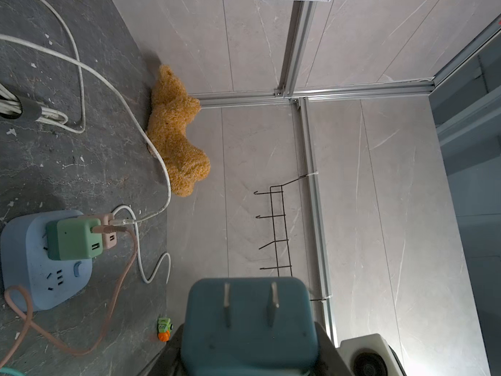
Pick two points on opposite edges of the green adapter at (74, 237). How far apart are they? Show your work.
Physical size ≈ 4.2 cm
Opposite edges: (73, 218), (76, 259)
Apparent size = √((76 - 73)² + (259 - 218)²) = 41 px
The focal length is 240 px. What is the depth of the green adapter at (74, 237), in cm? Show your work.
Depth = focal length × physical size / apparent size = 240 × 4.2 / 41 = 24.6 cm
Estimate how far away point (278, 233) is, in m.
0.79
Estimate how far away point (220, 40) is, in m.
0.64
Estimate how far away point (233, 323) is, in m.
0.07
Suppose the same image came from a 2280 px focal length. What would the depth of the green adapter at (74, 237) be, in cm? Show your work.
Depth = focal length × physical size / apparent size = 2280 × 4.2 / 41 = 233.6 cm
